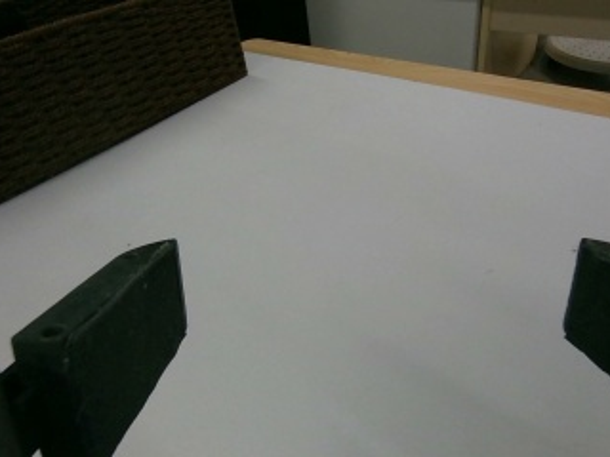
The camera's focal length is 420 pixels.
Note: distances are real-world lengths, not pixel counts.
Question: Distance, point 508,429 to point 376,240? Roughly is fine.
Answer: Approx. 6 inches

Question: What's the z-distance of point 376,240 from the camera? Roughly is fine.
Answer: Approx. 11 inches

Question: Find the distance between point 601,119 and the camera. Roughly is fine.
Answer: Approx. 14 inches

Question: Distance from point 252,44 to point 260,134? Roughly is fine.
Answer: Approx. 14 inches

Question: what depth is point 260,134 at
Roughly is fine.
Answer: Approx. 17 inches

